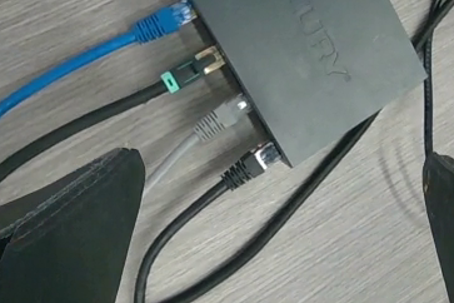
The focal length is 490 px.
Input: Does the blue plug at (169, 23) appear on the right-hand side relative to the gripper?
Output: No
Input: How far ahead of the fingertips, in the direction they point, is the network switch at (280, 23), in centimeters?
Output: 12.2cm
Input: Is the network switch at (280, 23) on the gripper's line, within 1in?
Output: No
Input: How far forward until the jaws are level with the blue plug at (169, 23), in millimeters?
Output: 115mm
